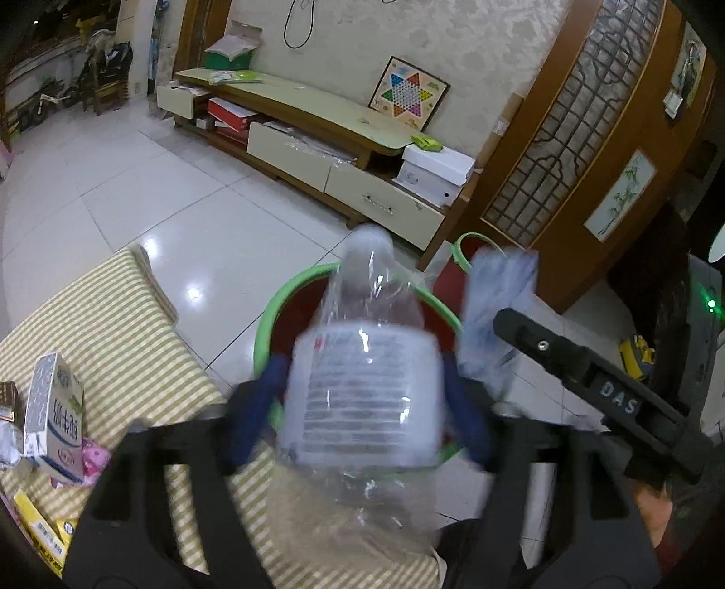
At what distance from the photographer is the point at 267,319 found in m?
0.240

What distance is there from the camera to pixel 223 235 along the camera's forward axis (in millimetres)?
911

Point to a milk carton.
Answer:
[57, 408]

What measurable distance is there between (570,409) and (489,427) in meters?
1.274

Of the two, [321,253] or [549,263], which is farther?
[549,263]

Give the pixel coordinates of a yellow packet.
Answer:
[39,526]

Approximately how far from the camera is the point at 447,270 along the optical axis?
0.922 m

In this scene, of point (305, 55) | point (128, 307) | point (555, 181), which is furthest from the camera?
point (305, 55)

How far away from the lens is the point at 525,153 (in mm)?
905

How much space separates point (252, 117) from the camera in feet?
3.408

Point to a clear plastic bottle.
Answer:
(363, 385)

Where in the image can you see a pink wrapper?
(95, 458)

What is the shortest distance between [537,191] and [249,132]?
1299 mm

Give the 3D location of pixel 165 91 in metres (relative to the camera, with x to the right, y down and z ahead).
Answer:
(-1.151, -1.139, 1.027)

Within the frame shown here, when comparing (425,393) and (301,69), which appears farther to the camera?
(301,69)

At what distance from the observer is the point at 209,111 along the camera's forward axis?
3.549ft

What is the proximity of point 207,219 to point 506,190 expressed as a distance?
123.0 cm

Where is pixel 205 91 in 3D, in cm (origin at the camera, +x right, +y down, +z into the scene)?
(-81.5, -101.1, 102.7)

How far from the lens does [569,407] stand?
2.847 feet

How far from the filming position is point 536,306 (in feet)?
3.985

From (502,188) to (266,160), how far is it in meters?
1.054

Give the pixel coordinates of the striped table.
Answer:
(113, 326)
